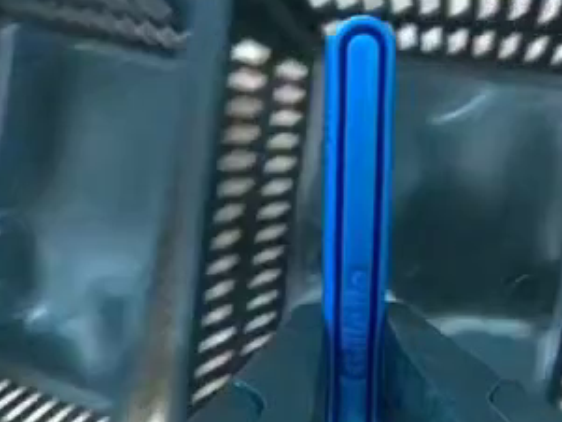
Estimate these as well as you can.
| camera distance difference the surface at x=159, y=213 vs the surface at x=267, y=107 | 1.6 inches |
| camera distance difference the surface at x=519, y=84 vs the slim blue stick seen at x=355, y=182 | 3.2 inches |
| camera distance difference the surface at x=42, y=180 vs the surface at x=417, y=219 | 1.6 inches |
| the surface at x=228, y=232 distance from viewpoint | 6.4 inches |
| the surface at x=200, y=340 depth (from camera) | 6.3 inches |
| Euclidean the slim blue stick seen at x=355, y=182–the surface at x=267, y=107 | 3.3 inches |
